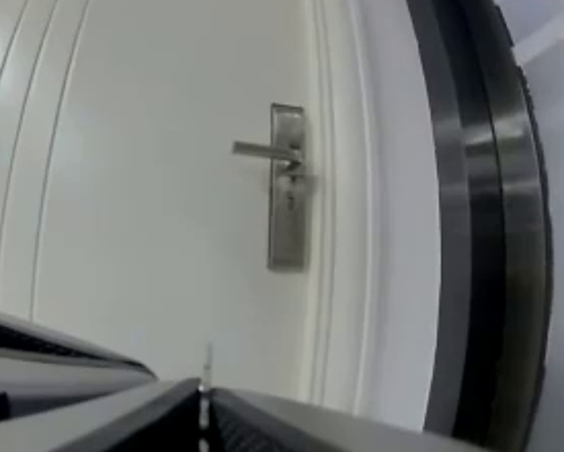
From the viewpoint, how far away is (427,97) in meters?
0.71

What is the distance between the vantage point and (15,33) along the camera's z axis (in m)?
0.45

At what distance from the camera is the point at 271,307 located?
22.08 inches

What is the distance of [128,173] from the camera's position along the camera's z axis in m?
0.50

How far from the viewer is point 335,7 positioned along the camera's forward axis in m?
0.64

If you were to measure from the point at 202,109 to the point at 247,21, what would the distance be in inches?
9.85

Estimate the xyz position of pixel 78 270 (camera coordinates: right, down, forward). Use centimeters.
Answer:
(-34.5, 7.8, 45.3)

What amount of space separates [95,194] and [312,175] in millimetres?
406

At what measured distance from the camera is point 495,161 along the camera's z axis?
656mm

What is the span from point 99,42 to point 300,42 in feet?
1.43

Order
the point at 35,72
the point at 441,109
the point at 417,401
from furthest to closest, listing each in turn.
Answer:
the point at 441,109, the point at 417,401, the point at 35,72

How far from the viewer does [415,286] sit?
0.63 metres

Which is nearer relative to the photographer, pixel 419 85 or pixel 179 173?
pixel 179 173

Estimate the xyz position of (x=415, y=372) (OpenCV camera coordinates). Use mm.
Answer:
(288, 301, 613)

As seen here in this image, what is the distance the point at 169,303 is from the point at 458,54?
843 millimetres

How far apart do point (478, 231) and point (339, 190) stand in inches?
12.18

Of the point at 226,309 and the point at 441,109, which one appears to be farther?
the point at 441,109

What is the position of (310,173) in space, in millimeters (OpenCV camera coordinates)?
(57, -100, 600)

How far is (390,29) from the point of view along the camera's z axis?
0.70 m

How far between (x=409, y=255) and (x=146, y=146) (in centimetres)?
55.4

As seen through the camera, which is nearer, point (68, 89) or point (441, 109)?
point (68, 89)

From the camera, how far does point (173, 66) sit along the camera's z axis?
0.55 m

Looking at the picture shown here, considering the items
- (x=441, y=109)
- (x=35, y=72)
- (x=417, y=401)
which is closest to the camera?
(x=35, y=72)
